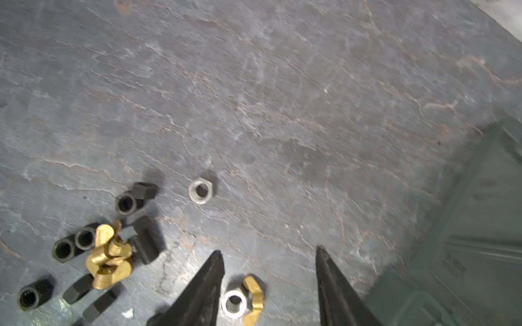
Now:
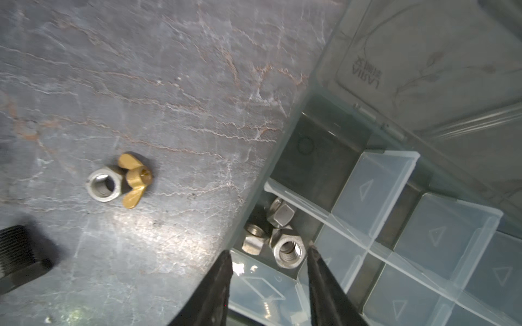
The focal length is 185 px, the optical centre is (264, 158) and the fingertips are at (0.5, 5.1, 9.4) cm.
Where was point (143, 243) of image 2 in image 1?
out of view
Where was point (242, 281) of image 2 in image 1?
out of view
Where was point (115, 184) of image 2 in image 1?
[241, 303]
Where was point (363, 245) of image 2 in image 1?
out of view
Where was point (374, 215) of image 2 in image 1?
out of view
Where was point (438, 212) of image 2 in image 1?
out of view
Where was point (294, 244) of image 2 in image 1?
out of view
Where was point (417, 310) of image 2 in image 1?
out of view
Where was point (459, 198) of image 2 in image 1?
out of view
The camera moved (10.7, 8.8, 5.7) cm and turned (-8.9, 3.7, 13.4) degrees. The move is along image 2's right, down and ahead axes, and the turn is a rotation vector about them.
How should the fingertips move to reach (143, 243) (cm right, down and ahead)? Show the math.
Same point in image 1: out of view, so can't triangulate
Estimated depth: about 15.5 cm
Right of the camera: about -10.2 cm
Down from the camera: about 6.7 cm
Offset = (right, down, depth) - fingertips = (-10.2, 6.7, 15.5) - (0.5, 5.1, 9.4) = (-10.7, 1.6, 6.1) cm
If I closed now, would that point be between the fingertips? no
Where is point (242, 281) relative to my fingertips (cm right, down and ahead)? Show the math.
Same point in image 1: out of view, so can't triangulate
Estimated depth: about 12.8 cm
Right of the camera: about -1.5 cm
Down from the camera: about 8.0 cm
Offset = (right, down, depth) - fingertips = (-1.5, 8.0, 12.8) - (0.5, 5.1, 9.4) = (-2.0, 2.9, 3.4) cm
If I closed now, would that point be between the fingertips? no
